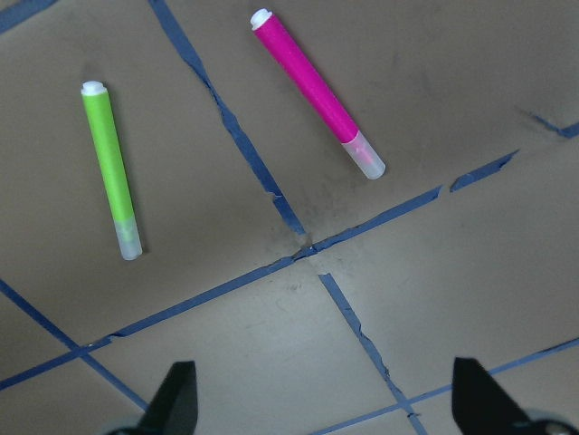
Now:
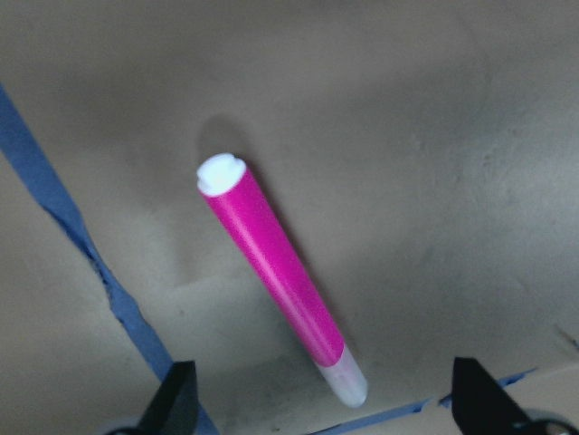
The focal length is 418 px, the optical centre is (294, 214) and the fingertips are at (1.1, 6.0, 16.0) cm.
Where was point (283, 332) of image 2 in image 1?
[321, 130]
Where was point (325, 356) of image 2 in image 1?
[345, 134]
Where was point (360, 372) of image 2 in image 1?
[376, 154]
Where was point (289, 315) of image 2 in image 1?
[317, 106]
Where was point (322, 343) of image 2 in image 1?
[341, 123]
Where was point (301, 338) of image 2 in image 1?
[327, 121]
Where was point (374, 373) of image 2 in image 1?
[389, 161]
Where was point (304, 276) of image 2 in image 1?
[322, 83]
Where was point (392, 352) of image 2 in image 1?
[398, 143]
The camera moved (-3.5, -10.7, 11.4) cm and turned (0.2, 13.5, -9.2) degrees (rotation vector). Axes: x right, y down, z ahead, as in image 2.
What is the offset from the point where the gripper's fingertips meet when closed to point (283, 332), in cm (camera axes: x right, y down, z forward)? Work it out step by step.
Same point in image 1: (321, 130)
Lens distortion: small
With the camera's turn undone = (321, 130) rotated by (-0.2, -13.5, 9.2) degrees = (235, 128)
Parallax in y = 128 - 332 = -204 px
Pixels from centre = 128 - 214 = -86 px
Depth = (focal length × move down - pixels from centre × move ahead) / parallax = (418 × (-10.7) - (-86) × 11.4) / (-204) = (-4472.6 - (-980.4)) / (-204) = -3492.2 / (-204) = 17.1 cm
Right of the camera = (x - centre x) × depth / focal length = (283 - 294) × 17.1 / 418 = -0.5 cm
Down from the camera = (y - centre y) × depth / focal length = (332 - 214) × 17.1 / 418 = 4.8 cm
From the fingertips = (right, down, depth) - fingertips = (-0.5, 4.8, 17.1) - (1.1, 6.0, 16.0) = (-1.6, -1.2, 1.1) cm
If I closed now, would that point be between the fingertips? maybe
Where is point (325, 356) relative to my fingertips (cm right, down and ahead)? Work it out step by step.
Same point in image 1: (345, 134)
Lens distortion: small
With the camera's turn undone = (345, 134) rotated by (-0.2, -13.5, 9.2) degrees = (258, 137)
Parallax in y = 137 - 356 = -219 px
Pixels from centre = 137 - 214 = -77 px
Depth = (focal length × move down - pixels from centre × move ahead) / parallax = (418 × (-10.7) - (-77) × 11.4) / (-219) = (-4472.6 - (-877.8)) / (-219) = -3594.8 / (-219) = 16.4 cm
Right of the camera = (x - centre x) × depth / focal length = (325 - 294) × 16.4 / 418 = 1.2 cm
Down from the camera = (y - centre y) × depth / focal length = (356 - 214) × 16.4 / 418 = 5.6 cm
From the fingertips = (right, down, depth) - fingertips = (1.2, 5.6, 16.4) - (1.1, 6.0, 16.0) = (0.1, -0.4, 0.4) cm
If I closed now, would that point be between the fingertips? yes
